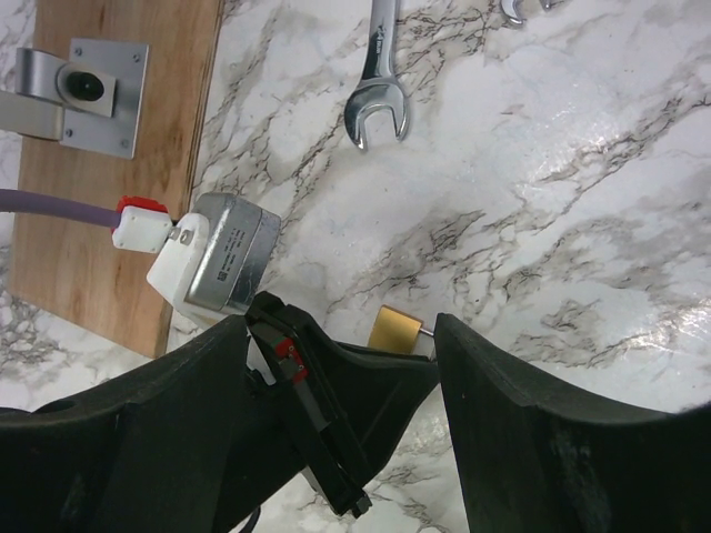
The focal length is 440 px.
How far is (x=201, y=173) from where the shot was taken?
37.7 cm

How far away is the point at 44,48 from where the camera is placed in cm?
42.4

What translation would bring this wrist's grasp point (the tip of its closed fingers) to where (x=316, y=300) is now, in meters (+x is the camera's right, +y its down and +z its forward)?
(-0.027, 0.005, 0.191)

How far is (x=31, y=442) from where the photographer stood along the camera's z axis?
50 mm

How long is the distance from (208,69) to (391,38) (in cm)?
16.0

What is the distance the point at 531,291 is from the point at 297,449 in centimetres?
17.8

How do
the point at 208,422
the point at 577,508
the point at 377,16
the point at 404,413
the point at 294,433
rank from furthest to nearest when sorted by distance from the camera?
the point at 377,16, the point at 404,413, the point at 294,433, the point at 208,422, the point at 577,508

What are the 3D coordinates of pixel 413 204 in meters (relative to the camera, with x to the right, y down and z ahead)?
(0.039, -0.045, 0.307)

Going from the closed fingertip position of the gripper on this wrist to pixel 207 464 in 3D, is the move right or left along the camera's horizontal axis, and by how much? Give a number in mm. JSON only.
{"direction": "left", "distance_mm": 32}

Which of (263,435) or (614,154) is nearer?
(263,435)

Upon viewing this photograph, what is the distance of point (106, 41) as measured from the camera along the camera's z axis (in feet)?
1.278

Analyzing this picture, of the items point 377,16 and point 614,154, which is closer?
point 614,154

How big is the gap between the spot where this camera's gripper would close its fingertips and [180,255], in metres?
0.063

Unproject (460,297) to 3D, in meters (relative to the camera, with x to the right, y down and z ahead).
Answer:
(0.070, 0.019, 0.298)

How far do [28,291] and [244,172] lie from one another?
293 millimetres

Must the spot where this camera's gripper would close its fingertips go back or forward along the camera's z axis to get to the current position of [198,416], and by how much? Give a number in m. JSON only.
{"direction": "back", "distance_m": 0.048}

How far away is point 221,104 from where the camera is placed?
36.5cm

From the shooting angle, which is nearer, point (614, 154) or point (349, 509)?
point (349, 509)

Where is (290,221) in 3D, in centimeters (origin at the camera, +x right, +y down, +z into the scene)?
(-5.4, -3.7, 34.5)

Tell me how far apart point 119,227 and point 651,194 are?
27.9 centimetres

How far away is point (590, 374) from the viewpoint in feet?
0.883

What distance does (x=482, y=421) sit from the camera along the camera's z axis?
0.313 ft

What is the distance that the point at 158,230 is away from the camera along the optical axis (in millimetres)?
175

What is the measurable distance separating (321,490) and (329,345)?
6.4 cm

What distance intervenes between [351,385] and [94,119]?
1.162ft

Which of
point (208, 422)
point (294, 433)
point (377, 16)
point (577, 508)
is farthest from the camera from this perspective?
point (377, 16)

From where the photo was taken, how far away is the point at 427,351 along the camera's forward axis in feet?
1.008
